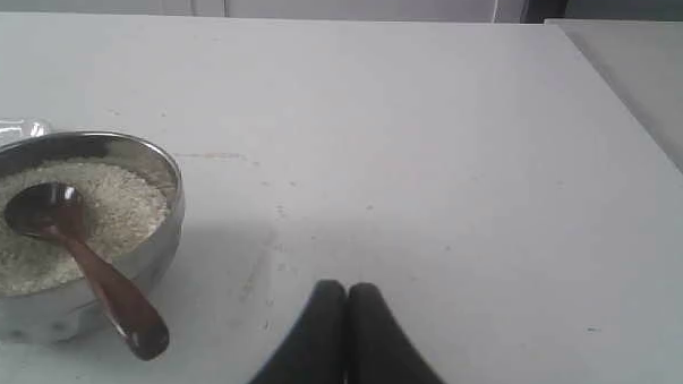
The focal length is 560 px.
Input: Which way to the bowl near (x=162, y=238) from the tool tip, left or right?
Output: left
Input: After going 60 mm forward, am I still short of the bowl near (x=162, y=238)? Yes or no?
Output: yes
